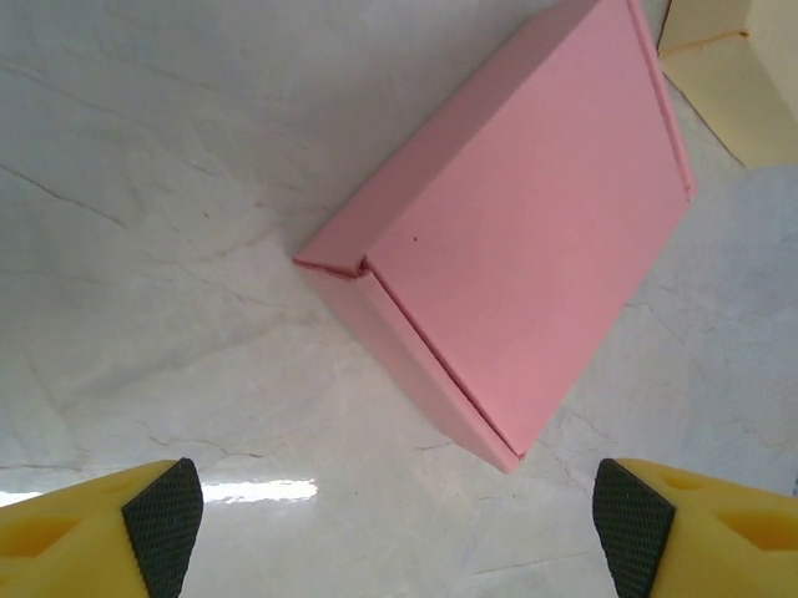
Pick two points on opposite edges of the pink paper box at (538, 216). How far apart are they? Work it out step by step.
Physical size ≈ 10.5 cm
Opposite edges: (436, 114), (624, 302)
Size in pixels = √((624 − 436)² + (302 − 114)²) = 266 px
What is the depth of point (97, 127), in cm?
12.3
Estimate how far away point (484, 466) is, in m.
0.23
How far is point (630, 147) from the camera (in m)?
0.18
